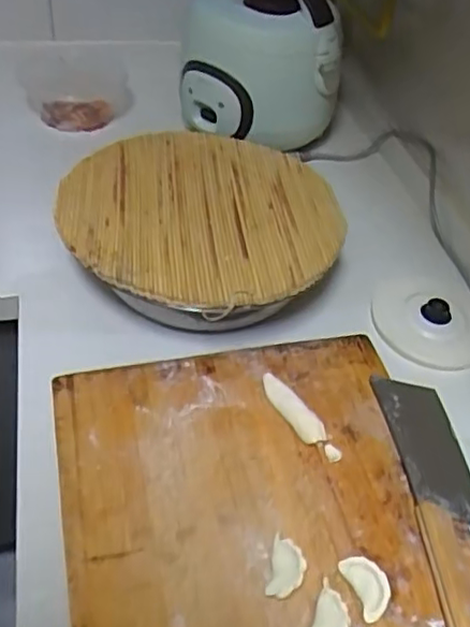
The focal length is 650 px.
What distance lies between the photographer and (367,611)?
0.53m

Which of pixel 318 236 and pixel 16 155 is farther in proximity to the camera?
pixel 16 155

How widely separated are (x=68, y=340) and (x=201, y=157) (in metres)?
0.30

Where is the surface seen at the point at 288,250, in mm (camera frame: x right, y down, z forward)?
(59, -70, 719)

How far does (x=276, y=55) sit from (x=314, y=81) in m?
0.07

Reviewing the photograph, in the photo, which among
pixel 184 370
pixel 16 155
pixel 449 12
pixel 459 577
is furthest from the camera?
pixel 16 155

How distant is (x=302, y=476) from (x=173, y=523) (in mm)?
128

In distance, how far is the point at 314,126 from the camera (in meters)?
1.04

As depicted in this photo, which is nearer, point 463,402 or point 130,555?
point 130,555

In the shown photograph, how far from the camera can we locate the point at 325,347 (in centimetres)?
74.1

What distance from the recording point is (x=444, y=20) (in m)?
0.91

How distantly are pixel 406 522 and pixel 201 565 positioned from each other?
0.19m

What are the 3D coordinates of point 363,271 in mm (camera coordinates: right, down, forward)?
(201, -67, 1014)

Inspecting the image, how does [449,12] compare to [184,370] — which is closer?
[184,370]

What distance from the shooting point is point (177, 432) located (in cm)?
65.0

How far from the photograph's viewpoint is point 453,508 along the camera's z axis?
1.980ft

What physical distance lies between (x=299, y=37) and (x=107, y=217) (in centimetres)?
40.1

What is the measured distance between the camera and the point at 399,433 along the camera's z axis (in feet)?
2.18

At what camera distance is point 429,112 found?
3.416 ft

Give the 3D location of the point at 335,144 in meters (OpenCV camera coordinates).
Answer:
(0.168, -0.283, 1.073)

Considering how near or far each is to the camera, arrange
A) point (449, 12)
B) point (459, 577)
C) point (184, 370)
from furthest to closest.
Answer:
point (449, 12)
point (184, 370)
point (459, 577)

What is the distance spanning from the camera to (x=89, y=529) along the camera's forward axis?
573mm

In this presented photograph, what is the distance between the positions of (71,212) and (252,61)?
38.3 cm
